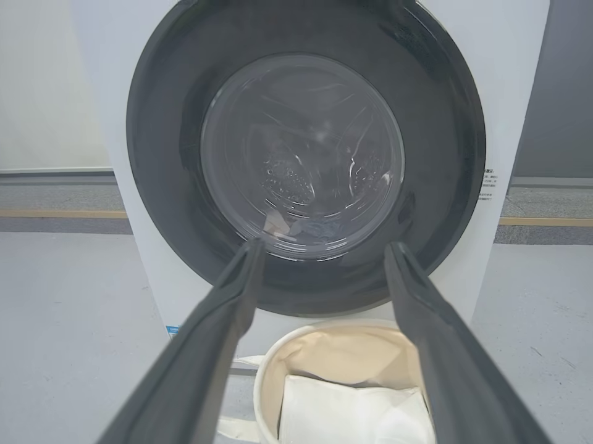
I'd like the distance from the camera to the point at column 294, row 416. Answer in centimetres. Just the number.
47.6

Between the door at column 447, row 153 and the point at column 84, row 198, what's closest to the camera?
door at column 447, row 153

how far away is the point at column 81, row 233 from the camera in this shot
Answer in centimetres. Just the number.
144.0

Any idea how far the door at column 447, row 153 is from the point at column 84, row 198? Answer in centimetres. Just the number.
158.1

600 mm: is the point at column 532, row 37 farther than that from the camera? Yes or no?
No

